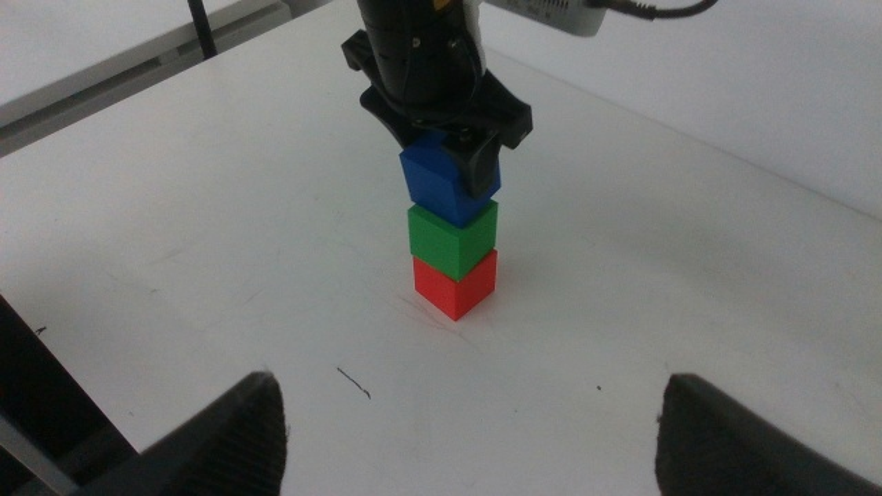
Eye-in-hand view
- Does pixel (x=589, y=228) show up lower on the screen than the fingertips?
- No.
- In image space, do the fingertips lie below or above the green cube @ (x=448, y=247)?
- The fingertips appear below the green cube @ (x=448, y=247) in the photo.
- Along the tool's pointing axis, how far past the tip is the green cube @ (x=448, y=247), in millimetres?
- 333 millimetres along the approach axis.
